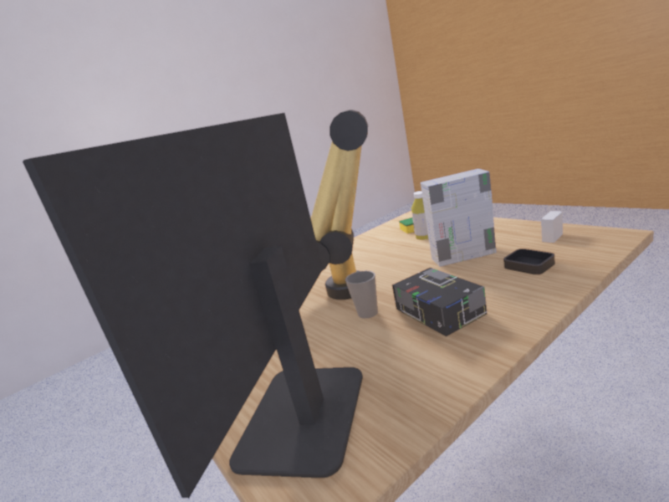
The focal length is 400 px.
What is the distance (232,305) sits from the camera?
46.7cm

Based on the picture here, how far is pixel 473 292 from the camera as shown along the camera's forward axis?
76.0 centimetres

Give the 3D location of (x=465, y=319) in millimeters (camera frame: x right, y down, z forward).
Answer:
(251, 131, 764)

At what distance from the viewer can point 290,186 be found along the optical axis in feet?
2.271

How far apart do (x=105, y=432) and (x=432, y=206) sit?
2188 mm

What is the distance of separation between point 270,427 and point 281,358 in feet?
0.431

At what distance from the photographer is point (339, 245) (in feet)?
3.086

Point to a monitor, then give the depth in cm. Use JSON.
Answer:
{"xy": [205, 291], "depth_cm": 42.1}

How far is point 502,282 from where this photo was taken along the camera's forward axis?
0.897 m

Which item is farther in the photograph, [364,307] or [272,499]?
[364,307]

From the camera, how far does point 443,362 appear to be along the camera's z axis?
2.241ft

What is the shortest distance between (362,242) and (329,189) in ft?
1.576

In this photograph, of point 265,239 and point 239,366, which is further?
point 265,239

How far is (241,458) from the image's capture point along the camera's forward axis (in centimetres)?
56.9

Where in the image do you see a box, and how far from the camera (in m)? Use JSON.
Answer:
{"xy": [440, 300], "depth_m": 0.756}

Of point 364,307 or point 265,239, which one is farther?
point 364,307

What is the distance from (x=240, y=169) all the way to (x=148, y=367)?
11.19 inches

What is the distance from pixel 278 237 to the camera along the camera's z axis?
61.6cm

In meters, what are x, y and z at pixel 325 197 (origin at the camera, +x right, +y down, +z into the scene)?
(-0.020, -0.122, 0.912)

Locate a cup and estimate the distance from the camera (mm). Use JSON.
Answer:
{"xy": [364, 293], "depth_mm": 848}
